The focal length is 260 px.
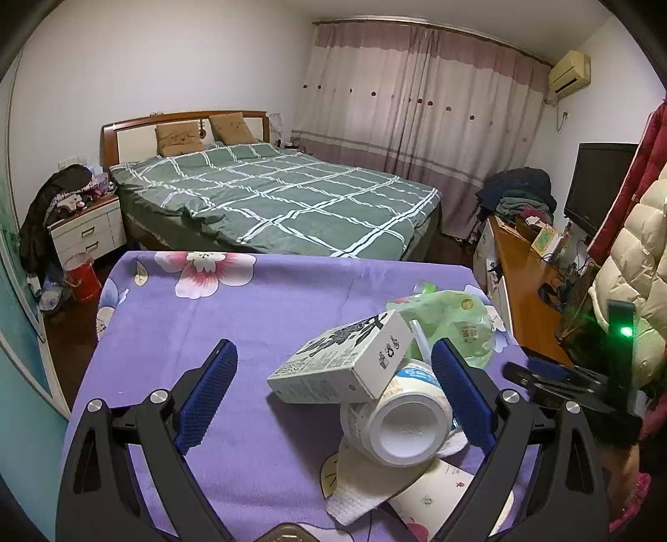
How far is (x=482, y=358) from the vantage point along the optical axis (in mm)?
256

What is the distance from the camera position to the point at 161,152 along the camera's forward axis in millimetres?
1576

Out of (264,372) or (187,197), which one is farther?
(187,197)

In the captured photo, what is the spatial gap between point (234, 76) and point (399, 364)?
9.712 feet

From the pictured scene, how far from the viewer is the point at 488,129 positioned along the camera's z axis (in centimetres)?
207.1

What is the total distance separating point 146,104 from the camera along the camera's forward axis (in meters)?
1.356

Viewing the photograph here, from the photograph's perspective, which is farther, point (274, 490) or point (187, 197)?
point (187, 197)

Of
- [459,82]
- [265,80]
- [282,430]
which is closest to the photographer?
[282,430]

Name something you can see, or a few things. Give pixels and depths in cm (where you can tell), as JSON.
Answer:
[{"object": "white tissue", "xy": [367, 483], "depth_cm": 14.5}, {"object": "crumpled green plastic bag", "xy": [454, 316], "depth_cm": 29.3}, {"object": "white paper cup", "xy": [399, 421], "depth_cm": 14.3}, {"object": "printed card", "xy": [433, 496]}, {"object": "purple floral cloth", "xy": [259, 300], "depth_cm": 33.9}, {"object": "white carton", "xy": [342, 358], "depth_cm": 16.3}]

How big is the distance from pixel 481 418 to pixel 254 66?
3207 millimetres

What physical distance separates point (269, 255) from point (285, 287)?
0.059 meters

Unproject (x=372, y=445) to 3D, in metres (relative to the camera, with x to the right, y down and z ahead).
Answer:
(0.027, 0.111, 0.138)

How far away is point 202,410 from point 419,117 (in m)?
3.138

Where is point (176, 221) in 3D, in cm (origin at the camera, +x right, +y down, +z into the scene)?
(-70.9, -24.6, 100.9)

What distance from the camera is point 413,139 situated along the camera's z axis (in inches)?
100.02

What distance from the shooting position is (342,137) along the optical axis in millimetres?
2907

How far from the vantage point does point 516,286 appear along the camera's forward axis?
0.867 metres

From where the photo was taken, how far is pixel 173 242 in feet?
3.541
